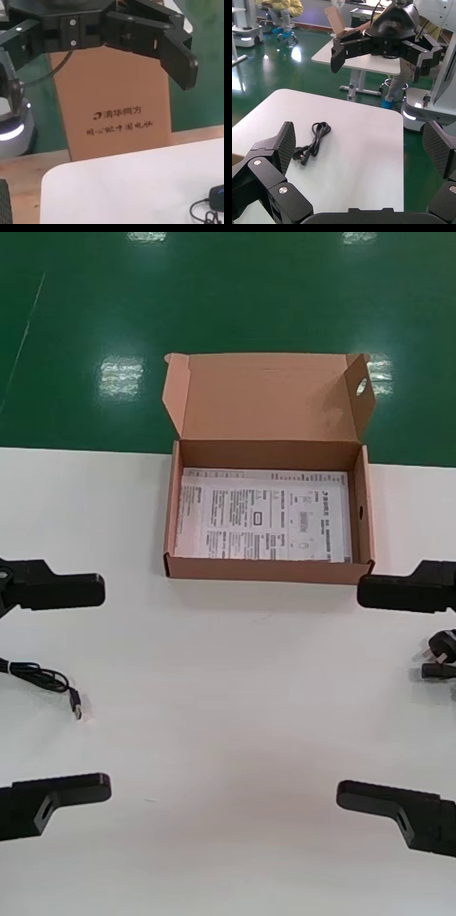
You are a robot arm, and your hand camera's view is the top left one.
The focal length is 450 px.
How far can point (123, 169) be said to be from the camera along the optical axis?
0.775 meters

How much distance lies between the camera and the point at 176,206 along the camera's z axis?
2.213 feet

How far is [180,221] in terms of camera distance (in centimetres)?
64.4

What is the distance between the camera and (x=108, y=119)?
1.519m

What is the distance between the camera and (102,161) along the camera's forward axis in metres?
0.797

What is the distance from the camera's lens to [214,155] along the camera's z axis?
79.6 centimetres
